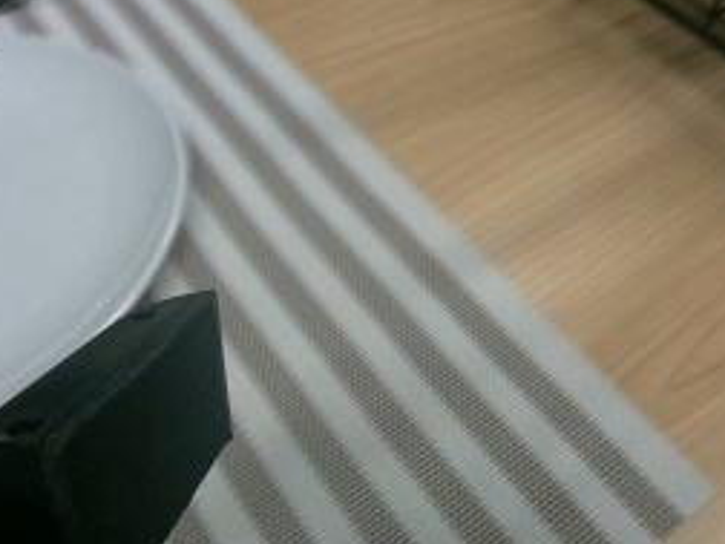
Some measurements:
Depth of the point at (427, 415) from the viewer?
Close to 7.8 inches.
Which object has the greater depth, the point at (335, 407) or the point at (369, 18)?
Looks like the point at (369, 18).
Please verify whether the lens is less than 5 inches from the point at (686, 453). Yes or no?
No.
Let me know whether the point at (458, 366) is farther from the camera than 10 inches. Yes or no?
No.
Between the point at (596, 208) and the point at (553, 41), which is further from where the shot was taken?
That would be the point at (553, 41).
If I drew a straight line from the point at (553, 41) to the point at (458, 366), how long would it be?
Close to 7.4 inches.
